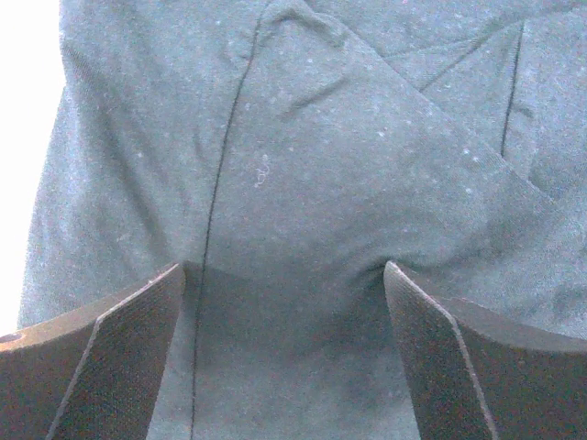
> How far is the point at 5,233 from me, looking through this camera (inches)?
~6.3 in
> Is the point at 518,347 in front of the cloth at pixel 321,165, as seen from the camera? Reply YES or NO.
YES
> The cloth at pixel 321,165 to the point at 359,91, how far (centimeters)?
~3.4 cm
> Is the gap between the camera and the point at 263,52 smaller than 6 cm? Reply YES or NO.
NO
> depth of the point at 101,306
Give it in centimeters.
~9.9 cm
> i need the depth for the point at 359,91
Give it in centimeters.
~14.6 cm
